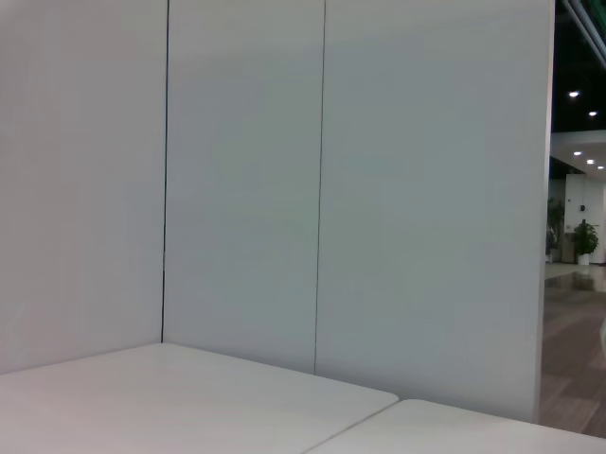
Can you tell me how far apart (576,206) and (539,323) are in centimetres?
475.7

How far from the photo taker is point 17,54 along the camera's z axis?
100.7cm

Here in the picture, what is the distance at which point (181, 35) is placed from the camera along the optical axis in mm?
1233

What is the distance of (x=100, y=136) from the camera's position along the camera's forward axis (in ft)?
3.742

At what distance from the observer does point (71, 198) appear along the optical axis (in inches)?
43.24

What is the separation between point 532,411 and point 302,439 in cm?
36.1

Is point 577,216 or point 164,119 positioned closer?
point 164,119

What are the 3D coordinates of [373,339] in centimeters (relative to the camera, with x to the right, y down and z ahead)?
(13.4, 18.9, 101.1)

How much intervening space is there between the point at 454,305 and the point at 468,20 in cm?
45.0

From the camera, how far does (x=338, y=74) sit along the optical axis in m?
1.036

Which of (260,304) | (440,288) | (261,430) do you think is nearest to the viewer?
(261,430)

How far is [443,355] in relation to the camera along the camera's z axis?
3.093 feet

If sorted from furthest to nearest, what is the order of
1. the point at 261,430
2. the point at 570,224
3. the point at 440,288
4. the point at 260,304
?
the point at 570,224
the point at 260,304
the point at 440,288
the point at 261,430

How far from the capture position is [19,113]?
101.4cm

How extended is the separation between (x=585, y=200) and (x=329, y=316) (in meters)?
4.778

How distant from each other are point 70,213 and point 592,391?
315.4 centimetres

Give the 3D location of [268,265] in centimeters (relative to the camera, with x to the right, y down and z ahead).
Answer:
(-5.6, 6.7, 113.0)

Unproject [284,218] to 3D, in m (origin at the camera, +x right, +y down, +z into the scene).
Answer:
(-0.024, -0.025, 1.106)

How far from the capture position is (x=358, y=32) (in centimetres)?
101.3

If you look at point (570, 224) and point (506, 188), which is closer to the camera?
point (506, 188)

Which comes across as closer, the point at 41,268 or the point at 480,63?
the point at 480,63

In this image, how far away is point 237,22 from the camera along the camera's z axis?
45.46 inches

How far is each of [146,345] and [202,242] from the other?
26.0 centimetres
